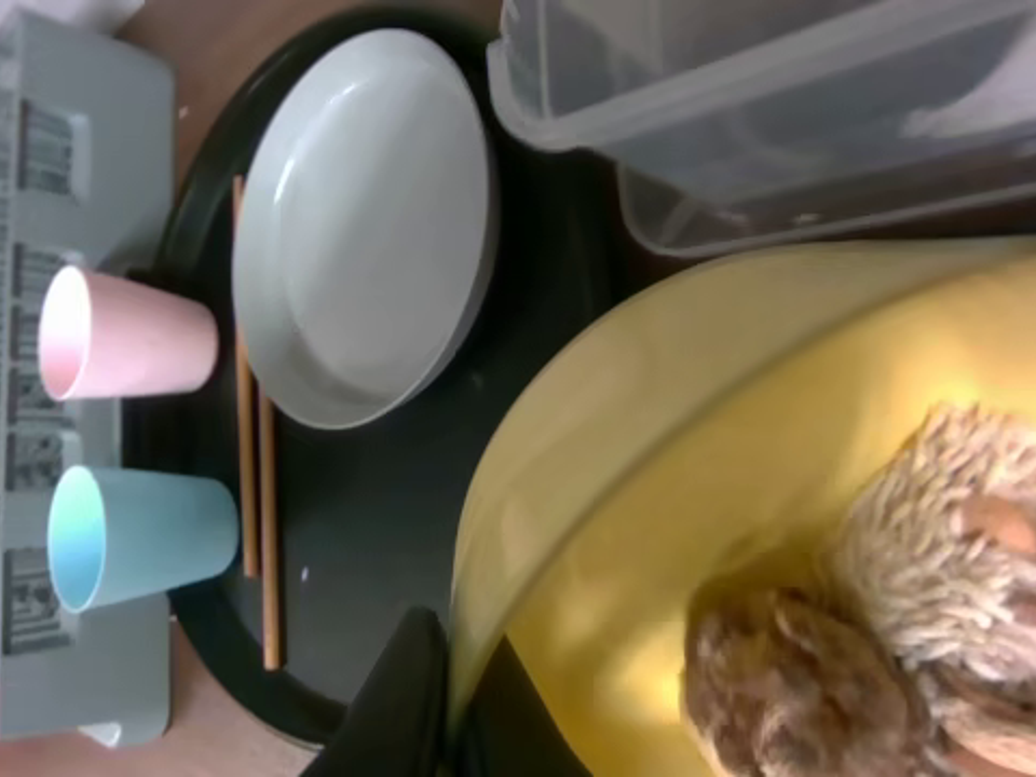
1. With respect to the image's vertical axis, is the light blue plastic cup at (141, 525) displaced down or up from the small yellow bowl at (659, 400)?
down
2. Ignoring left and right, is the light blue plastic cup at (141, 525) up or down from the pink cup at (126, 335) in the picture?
down
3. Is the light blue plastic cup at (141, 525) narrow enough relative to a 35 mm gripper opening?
no
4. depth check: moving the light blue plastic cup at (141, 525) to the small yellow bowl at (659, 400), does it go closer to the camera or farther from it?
closer
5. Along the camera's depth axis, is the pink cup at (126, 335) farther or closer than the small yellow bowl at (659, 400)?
farther
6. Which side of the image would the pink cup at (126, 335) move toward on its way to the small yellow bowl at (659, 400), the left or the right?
right
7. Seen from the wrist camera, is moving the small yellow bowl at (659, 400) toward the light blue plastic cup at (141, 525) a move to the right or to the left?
left
